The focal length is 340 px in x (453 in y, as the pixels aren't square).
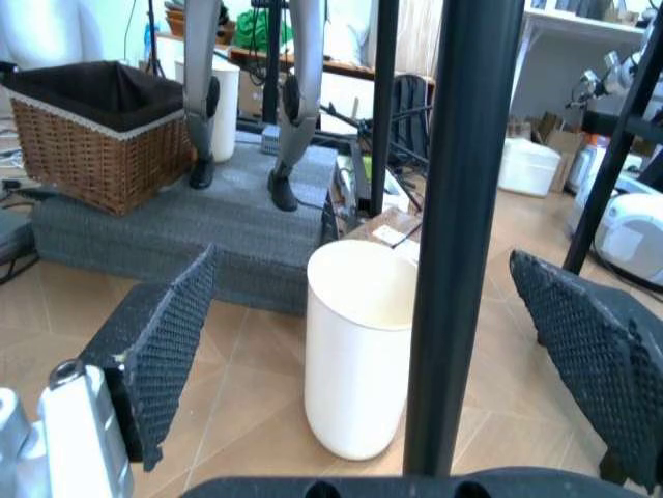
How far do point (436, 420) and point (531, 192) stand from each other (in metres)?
2.202

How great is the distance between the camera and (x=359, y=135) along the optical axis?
76.35 inches

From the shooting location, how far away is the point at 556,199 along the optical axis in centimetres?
211.8

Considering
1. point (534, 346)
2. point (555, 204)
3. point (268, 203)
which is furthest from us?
point (555, 204)

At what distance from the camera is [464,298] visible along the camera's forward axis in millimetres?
245

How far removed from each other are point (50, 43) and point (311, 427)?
2590 mm

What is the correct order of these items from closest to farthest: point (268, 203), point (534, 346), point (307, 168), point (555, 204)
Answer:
point (534, 346) → point (268, 203) → point (307, 168) → point (555, 204)

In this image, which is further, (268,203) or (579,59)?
(579,59)

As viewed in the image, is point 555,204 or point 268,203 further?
point 555,204

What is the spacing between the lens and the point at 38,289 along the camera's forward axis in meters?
0.840

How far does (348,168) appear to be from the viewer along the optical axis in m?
1.725

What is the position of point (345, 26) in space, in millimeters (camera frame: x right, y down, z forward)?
(121, -1158, 2303)

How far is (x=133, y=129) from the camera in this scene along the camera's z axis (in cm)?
89.1

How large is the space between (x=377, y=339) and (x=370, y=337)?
0.037 ft

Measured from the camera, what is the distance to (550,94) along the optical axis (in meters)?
2.266

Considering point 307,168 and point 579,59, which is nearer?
point 307,168

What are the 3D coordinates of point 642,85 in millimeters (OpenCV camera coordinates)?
(753, -297, 798)

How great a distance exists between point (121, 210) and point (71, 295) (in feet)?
0.664

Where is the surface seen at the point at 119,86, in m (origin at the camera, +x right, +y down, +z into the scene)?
(-0.743, -0.440, 1.189)

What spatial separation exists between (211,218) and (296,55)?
0.424 metres

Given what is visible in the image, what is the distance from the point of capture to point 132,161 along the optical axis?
924 millimetres

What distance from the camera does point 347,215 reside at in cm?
124.8

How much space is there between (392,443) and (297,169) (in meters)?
0.982
